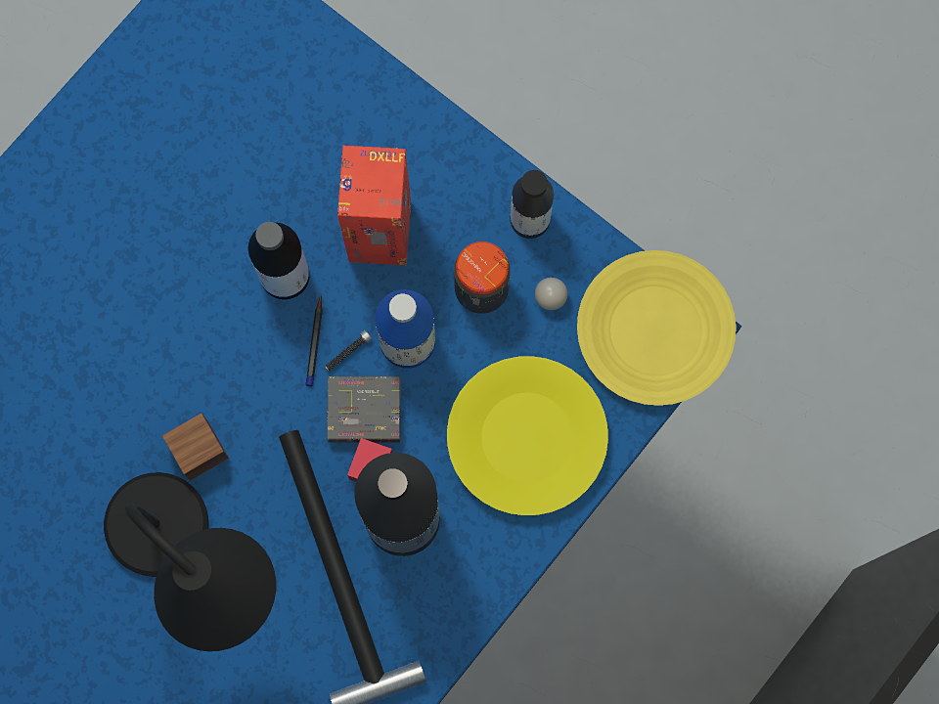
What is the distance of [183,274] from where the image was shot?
2.339 meters

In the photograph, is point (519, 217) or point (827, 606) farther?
point (827, 606)

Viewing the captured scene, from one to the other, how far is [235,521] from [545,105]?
121.5 cm

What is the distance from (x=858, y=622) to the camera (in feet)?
8.431

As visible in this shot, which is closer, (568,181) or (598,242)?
(598,242)

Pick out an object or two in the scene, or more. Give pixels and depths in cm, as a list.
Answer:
- box (375, 204): 213.9 cm

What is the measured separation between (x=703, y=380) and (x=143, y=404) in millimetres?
672

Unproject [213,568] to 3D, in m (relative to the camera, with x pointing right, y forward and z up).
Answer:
(-0.256, 1.925, -0.217)

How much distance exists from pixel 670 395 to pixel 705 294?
133mm

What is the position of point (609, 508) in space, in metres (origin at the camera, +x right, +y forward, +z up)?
(0.227, 3.102, -0.253)

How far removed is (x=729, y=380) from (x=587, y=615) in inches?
17.68

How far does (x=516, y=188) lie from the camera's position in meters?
2.234

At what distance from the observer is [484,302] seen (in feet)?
7.436

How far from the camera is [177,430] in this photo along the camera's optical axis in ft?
7.367

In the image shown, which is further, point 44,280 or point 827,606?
point 827,606

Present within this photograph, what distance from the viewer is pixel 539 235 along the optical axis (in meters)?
2.342

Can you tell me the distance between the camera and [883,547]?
3089mm

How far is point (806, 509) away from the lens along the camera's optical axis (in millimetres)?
3101
